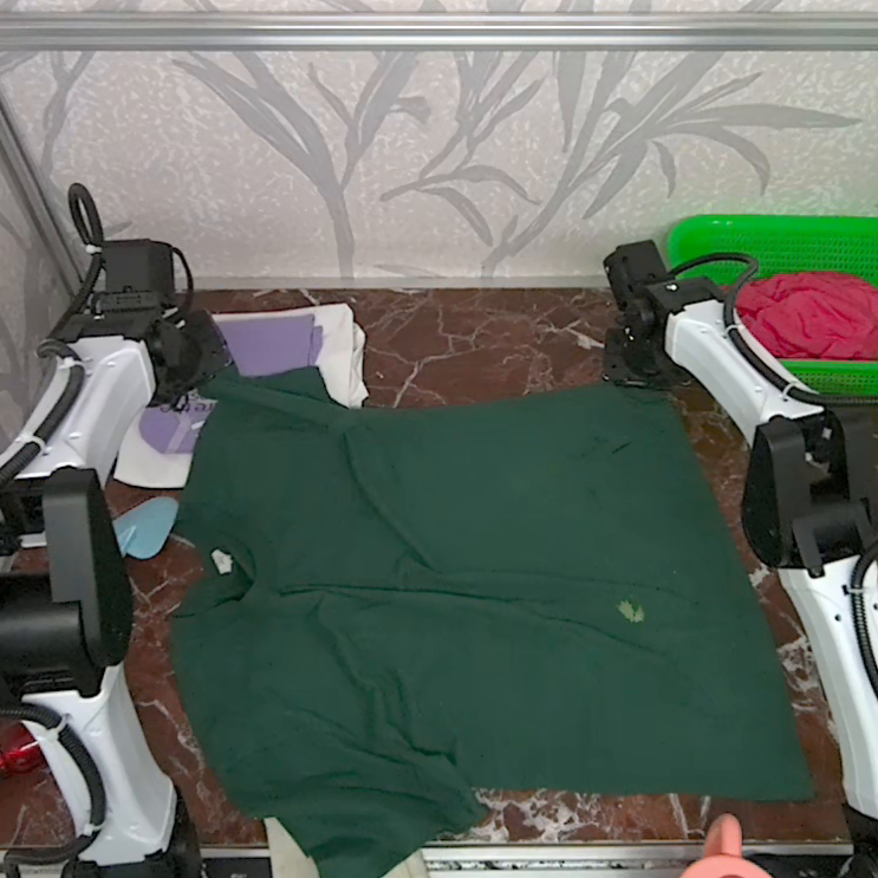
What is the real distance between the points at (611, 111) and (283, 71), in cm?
40.5
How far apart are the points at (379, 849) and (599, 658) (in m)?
0.278
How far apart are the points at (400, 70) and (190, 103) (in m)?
0.261
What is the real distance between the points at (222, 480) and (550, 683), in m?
0.433
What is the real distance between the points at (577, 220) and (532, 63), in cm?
25.1
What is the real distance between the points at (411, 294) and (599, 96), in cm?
37.5
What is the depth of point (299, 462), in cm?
101.7
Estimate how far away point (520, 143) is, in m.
1.118
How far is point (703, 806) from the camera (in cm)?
80.7
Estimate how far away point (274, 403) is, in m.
0.995
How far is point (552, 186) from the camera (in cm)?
117.4
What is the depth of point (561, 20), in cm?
98.5
